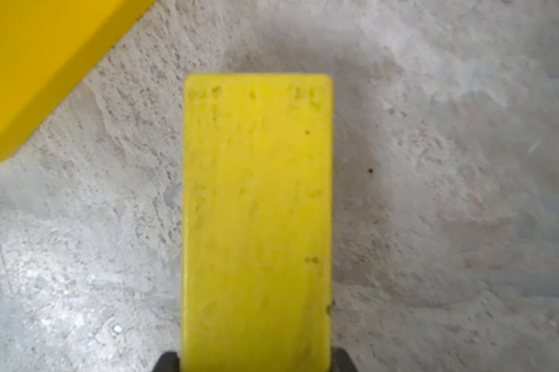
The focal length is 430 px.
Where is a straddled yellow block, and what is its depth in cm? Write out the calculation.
Position in the image: (258, 121)
Endpoints: (183, 279), (330, 280)
Size in the image = √((330 − 183)² + (280 − 279)²) = 147 px
Physical size ≈ 2.8 cm
Distance = focal length × physical size / size in the image = 430 × 2.8 / 147 = 8.2 cm
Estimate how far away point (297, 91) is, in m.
0.085
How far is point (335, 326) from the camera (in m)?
0.114
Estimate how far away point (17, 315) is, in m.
0.118
